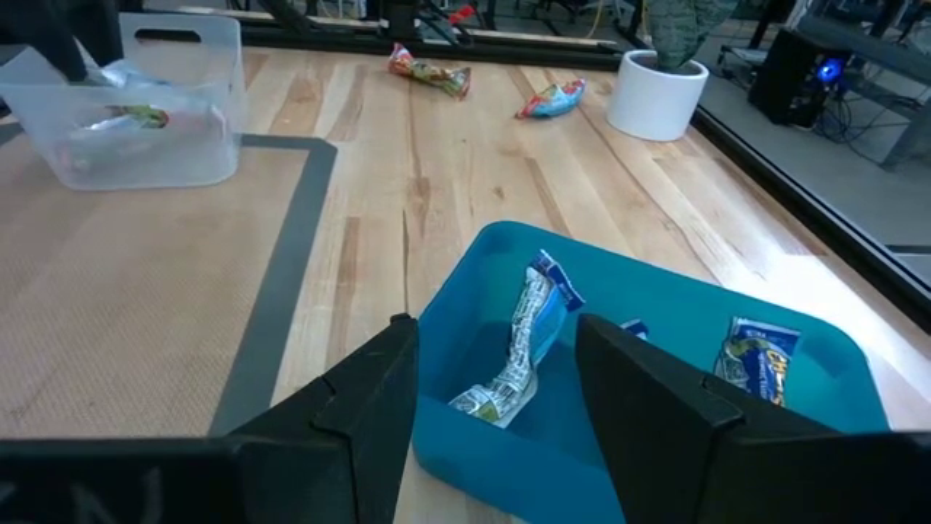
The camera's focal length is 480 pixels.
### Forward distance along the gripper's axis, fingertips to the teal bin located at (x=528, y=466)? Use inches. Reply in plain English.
Along where the gripper points, the separation between its tips and the teal bin located at (x=528, y=466) is 1.6 in.

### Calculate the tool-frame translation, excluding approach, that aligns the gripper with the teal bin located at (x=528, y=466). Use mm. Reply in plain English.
The sideways and vertical offset from the gripper's axis to the teal bin located at (x=528, y=466) is 14 mm to the right and 77 mm down.

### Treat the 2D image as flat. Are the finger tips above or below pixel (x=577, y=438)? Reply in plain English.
In the 2D image, the finger tips are above pixel (x=577, y=438).

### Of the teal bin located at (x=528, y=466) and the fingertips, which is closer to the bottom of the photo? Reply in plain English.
The teal bin located at (x=528, y=466) is nearer the bottom of the photo than the fingertips.

